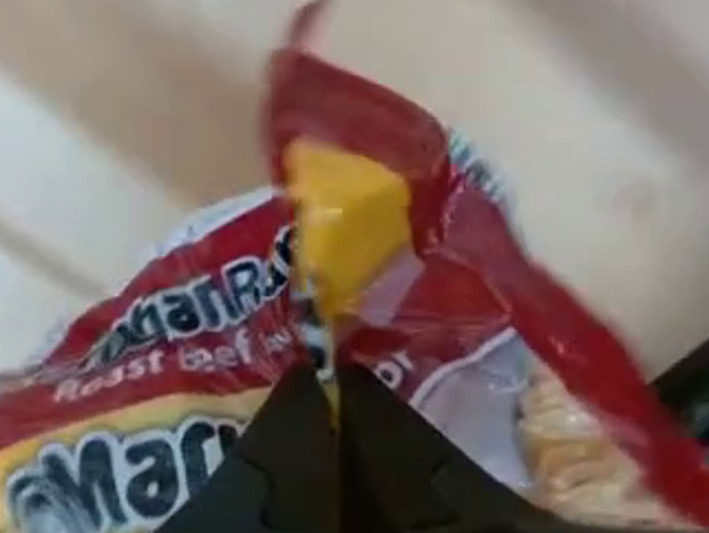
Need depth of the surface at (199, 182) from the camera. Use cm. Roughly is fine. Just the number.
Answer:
19
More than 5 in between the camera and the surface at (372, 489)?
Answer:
No
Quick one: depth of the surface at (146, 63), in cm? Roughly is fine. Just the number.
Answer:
17
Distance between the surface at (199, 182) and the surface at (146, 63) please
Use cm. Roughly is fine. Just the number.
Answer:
3
